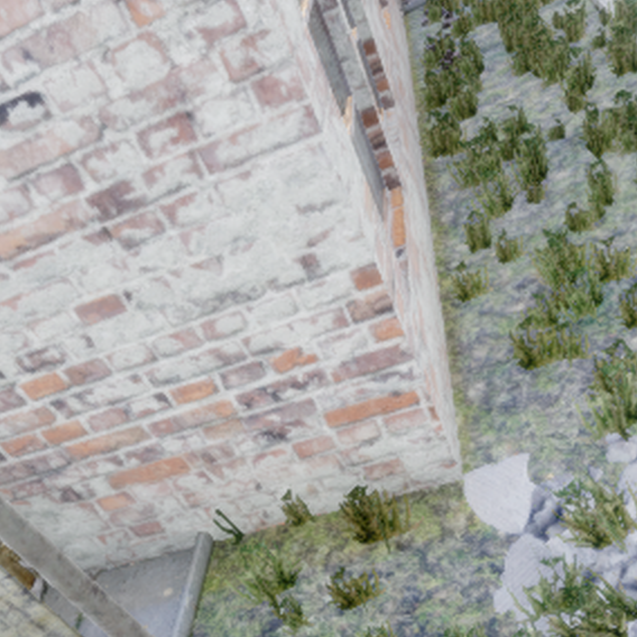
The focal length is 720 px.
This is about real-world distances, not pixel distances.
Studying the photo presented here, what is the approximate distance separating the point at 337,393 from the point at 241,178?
4.75 feet

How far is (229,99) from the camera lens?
3627mm

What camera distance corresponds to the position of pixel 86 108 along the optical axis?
369cm

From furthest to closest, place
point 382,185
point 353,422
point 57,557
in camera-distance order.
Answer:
1. point 382,185
2. point 353,422
3. point 57,557

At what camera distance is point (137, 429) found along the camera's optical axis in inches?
189

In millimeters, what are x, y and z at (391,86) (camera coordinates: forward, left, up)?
(8202, -799, 2349)

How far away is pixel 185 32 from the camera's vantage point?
3490 mm

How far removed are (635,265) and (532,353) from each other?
126 centimetres

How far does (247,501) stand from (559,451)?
224cm

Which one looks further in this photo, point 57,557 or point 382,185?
point 382,185

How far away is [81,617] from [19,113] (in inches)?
143

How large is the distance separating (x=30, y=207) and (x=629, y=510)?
145 inches

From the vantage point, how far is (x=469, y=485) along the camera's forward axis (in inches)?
188

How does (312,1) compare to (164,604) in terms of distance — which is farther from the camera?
(312,1)

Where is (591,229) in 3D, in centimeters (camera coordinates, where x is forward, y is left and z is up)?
(677, -252, 76)

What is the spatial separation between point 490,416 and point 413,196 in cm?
267

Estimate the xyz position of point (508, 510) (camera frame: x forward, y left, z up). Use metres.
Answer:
(4.48, -1.24, -1.26)

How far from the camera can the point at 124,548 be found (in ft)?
18.0

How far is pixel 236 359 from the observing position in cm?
443

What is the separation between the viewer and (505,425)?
16.9 ft

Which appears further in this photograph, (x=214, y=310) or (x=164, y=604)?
(x=164, y=604)

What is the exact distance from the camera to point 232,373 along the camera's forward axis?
4491 millimetres

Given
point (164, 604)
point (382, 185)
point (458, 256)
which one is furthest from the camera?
point (458, 256)
